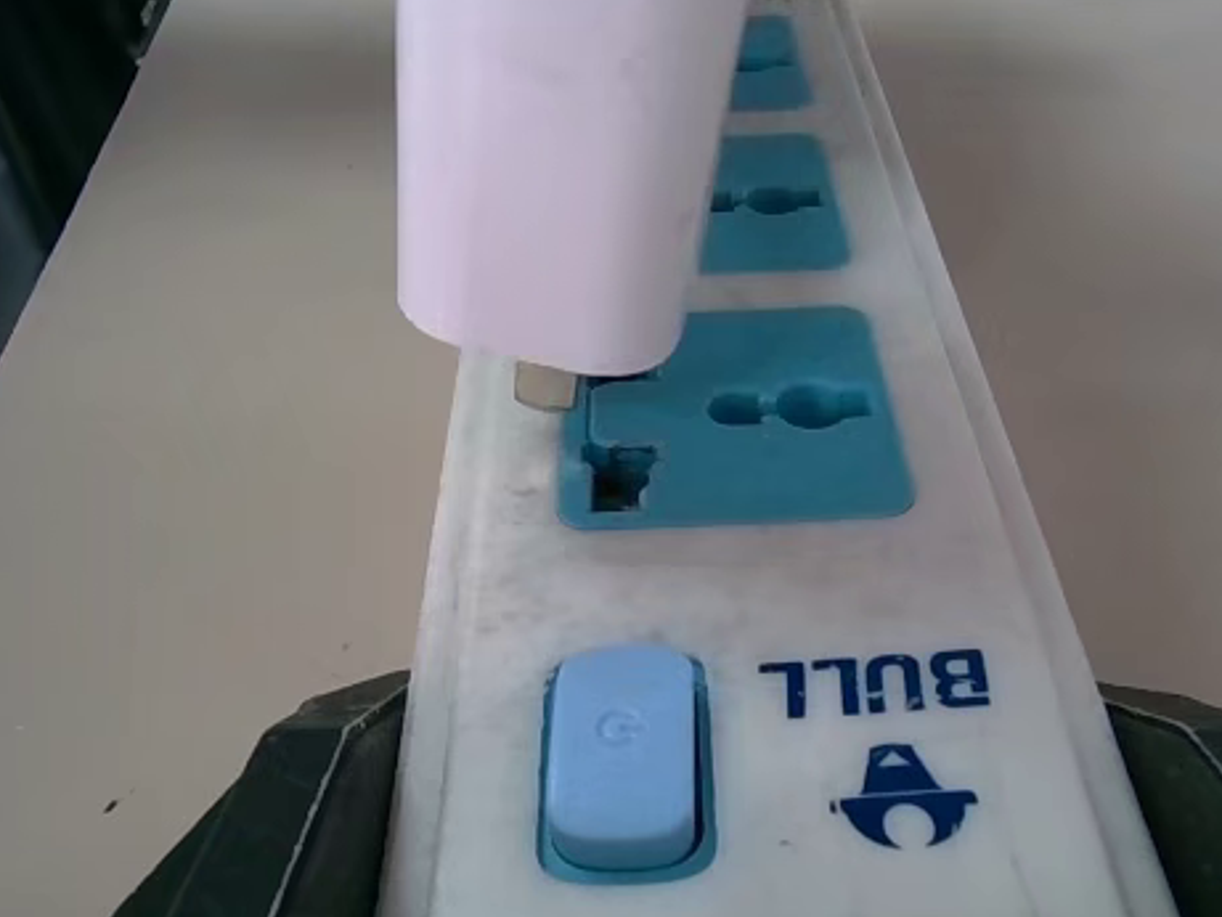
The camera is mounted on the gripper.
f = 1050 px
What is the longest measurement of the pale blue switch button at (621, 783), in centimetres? approximately 1.7 centimetres
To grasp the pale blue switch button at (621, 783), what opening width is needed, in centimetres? approximately 1.0 centimetres
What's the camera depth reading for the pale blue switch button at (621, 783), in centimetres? approximately 7.2 centimetres
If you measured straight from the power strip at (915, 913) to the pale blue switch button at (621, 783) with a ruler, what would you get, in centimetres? approximately 2.1 centimetres
